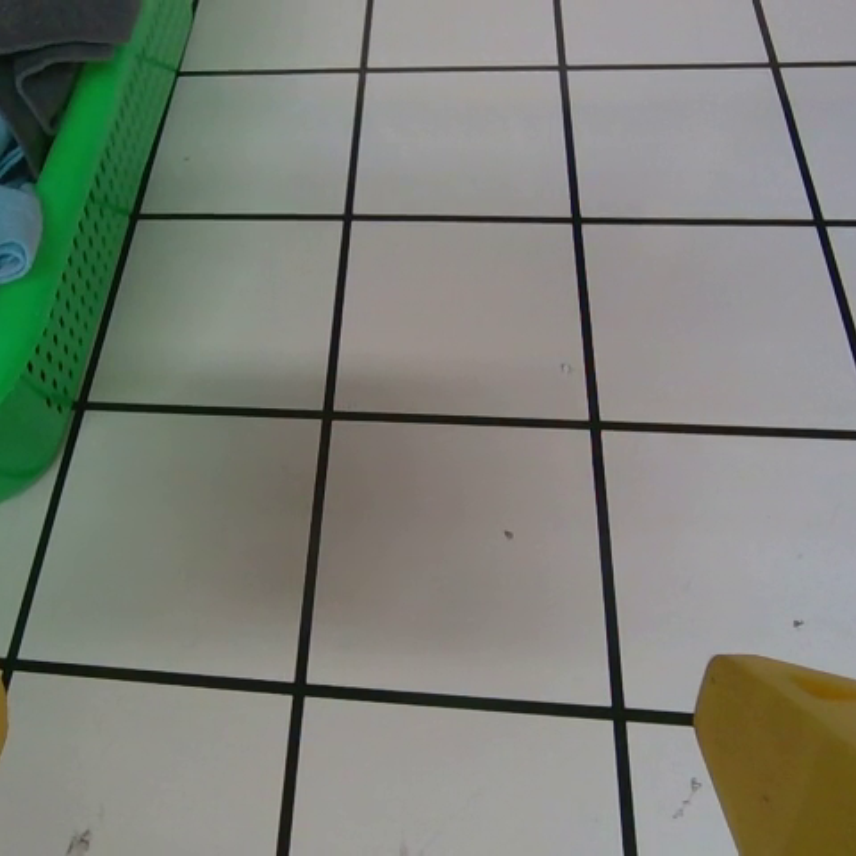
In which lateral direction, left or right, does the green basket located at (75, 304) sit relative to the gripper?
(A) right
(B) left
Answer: B
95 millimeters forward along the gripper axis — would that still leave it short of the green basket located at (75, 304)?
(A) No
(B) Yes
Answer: B
